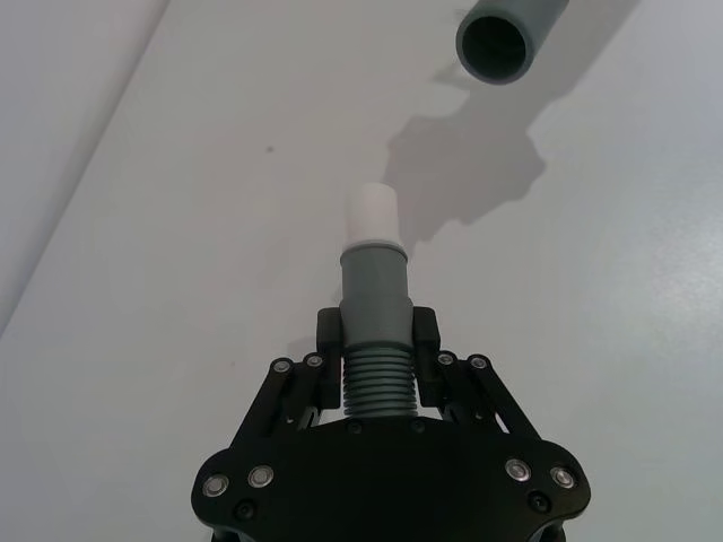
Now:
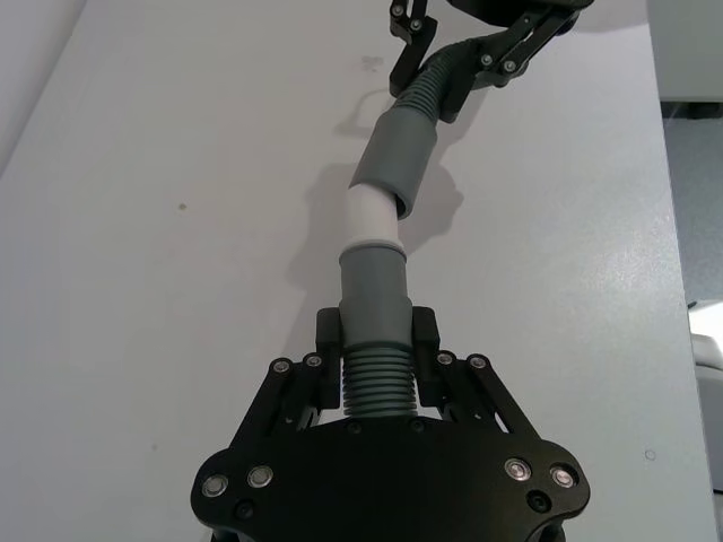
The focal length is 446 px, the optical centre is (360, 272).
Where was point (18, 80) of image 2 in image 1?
[149, 21]
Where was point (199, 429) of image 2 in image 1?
[288, 344]
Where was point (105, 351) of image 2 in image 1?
[210, 265]
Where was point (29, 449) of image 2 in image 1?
[143, 340]
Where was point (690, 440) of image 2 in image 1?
out of view
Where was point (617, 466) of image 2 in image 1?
[706, 441]
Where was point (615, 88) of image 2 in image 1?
out of view
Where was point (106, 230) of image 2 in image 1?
[217, 159]
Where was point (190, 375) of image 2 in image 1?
[283, 295]
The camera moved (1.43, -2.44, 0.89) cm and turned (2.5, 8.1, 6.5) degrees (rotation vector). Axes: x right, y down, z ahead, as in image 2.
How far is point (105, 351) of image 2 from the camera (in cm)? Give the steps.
Match in image 1: (210, 265)
Lens distortion: small
With the camera's turn undone = (210, 265) rotated by (-2.5, -8.1, -6.5) degrees = (137, 306)
Disparity in y = 306 - 351 = -45 px
Pixels from centre = 306 - 272 = 34 px
Depth = (focal length × move down - pixels from centre × move ahead) / disparity = (446 × (-2.44) - 34 × 0.89) / (-45) = (-1088.24 - 30.26) / (-45) = -1118.5 / (-45) = 24.9 cm
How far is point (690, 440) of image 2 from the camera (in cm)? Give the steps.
Match in image 1: out of view, so can't triangulate
Depth by eye ≈ 22.8 cm
